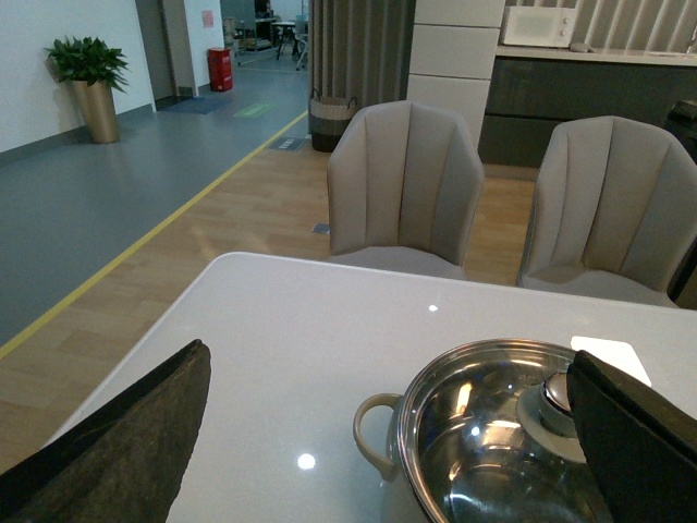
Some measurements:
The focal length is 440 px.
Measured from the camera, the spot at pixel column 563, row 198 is one hundred thirty centimetres away.
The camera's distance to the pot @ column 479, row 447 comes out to forty-three centimetres.
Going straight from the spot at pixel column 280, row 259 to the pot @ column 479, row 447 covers fifty-three centimetres.
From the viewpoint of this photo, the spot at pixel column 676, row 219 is one hundred twenty-two centimetres away.
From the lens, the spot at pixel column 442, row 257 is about one hundred forty-seven centimetres away.
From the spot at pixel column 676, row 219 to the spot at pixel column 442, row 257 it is sixty-seven centimetres.
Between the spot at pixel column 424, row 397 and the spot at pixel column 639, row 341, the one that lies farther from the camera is the spot at pixel column 639, row 341.
